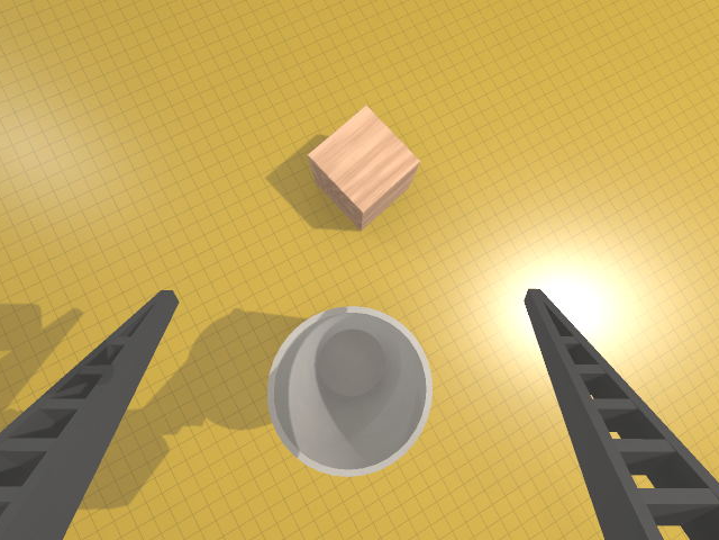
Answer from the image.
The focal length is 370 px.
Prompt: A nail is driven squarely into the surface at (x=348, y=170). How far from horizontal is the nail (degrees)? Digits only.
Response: 90

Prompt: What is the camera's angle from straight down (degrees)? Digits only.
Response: 7

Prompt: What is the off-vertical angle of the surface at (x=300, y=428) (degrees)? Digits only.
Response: 7

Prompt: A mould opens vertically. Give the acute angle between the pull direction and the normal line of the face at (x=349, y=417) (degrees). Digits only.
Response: 83

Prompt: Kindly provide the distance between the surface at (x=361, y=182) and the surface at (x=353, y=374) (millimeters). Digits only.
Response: 133

